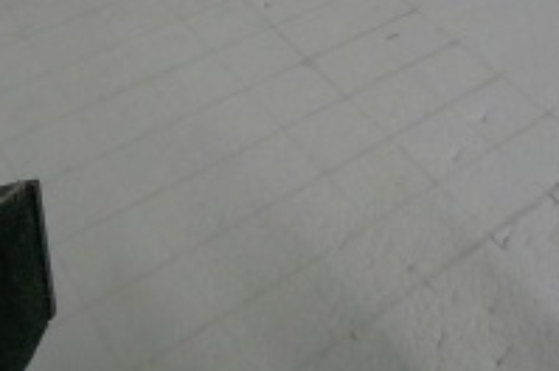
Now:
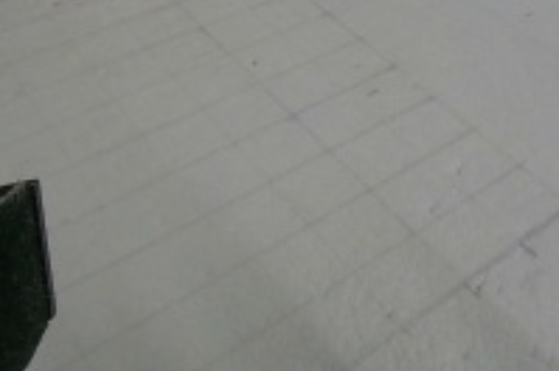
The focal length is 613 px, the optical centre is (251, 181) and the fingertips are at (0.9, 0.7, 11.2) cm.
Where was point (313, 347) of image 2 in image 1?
[330, 300]
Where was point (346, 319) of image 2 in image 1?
[365, 271]
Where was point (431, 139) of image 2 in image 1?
[454, 85]
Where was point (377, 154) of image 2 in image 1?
[397, 101]
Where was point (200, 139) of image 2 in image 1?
[210, 84]
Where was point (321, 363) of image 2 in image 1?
[339, 318]
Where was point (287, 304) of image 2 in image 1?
[303, 256]
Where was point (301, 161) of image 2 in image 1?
[317, 107]
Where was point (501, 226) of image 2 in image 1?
[529, 176]
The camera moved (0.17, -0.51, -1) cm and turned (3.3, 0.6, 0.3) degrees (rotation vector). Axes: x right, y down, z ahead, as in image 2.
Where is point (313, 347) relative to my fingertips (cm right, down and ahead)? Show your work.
In image 1: (330, 300)
Lens distortion: small
With the camera's turn undone = (330, 300) rotated by (-3.3, -0.6, -0.3) degrees = (325, 337)
Parallax in x = 325 − 313 = 12 px
Pixels from centre = 325 − 251 = 74 px
Depth = (focal length × move right − pixels from centre × move ahead) / parallax = (613 × 0.17 − 74 × (-1)) / 12 = (104.21 − (-74)) / 12 = 178.21 / 12 = 14.9 cm
Right of the camera = (x − centre x) × depth / focal length = (313 − 251) × 14.9 / 613 = 1.5 cm
Down from the camera = (y − centre y) × depth / focal length = (347 − 181) × 14.9 / 613 = 4.0 cm
From the fingertips = (right, down, depth) − fingertips = (1.5, 4.0, 14.9) − (0.9, 0.7, 11.2) = (0.6, 3.3, 3.7) cm
Between the fingers? no
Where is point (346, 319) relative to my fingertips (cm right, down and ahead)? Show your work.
In image 1: (365, 271)
Lens distortion: small
With the camera's turn undone = (365, 271) rotated by (-3.3, -0.6, -0.3) degrees = (360, 307)
Parallax in x = 360 − 346 = 14 px
Pixels from centre = 360 − 251 = 109 px
Depth = (focal length × move right − pixels from centre × move ahead) / parallax = (613 × 0.17 − 109 × (-1)) / 14 = (104.21 − (-109)) / 14 = 213.21 / 14 = 15.2 cm
Right of the camera = (x − centre x) × depth / focal length = (346 − 251) × 15.2 / 613 = 2.4 cm
Down from the camera = (y − centre y) × depth / focal length = (319 − 181) × 15.2 / 613 = 3.4 cm
From the fingertips = (right, down, depth) − fingertips = (2.4, 3.4, 15.2) − (0.9, 0.7, 11.2) = (1.5, 2.7, 4.0) cm
Between the fingers? no
